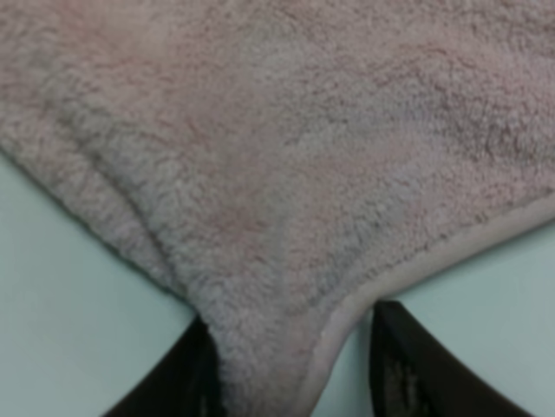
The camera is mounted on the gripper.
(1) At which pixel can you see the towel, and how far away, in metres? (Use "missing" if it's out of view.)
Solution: [303, 130], 0.11 metres
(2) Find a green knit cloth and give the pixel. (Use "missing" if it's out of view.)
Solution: missing
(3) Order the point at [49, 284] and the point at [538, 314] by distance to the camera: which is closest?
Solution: point at [49, 284]
